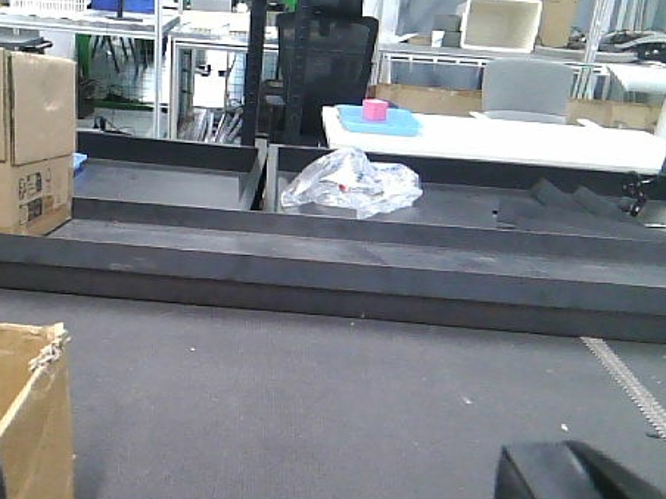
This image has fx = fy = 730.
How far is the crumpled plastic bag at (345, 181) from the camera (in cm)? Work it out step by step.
Actual size ≈ 28.2 cm
Opposite edges: (296, 176), (422, 190)
Size in pixels = sqrt((422 - 296)^2 + (190 - 176)^2) = 127 px
Distance from the camera = focal length * actual size / size in pixels = 730 * 28.2 / 127 = 162.1 cm
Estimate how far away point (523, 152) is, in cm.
208.0
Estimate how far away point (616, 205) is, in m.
1.82
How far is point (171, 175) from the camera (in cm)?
171.2
